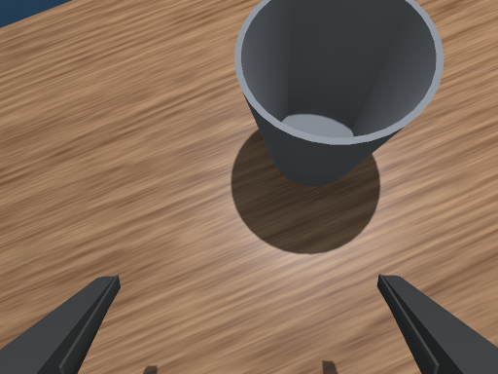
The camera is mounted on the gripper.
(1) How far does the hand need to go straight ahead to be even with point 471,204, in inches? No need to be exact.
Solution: That'd be 4in.
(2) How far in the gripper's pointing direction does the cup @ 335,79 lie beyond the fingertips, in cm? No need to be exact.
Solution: About 13cm, forward only.
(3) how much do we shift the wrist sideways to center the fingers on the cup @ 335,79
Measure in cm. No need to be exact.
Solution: Just about 6cm to the right.
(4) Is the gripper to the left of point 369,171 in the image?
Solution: Yes
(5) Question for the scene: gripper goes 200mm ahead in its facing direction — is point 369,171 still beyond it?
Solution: No
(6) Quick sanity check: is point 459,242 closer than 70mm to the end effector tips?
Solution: No
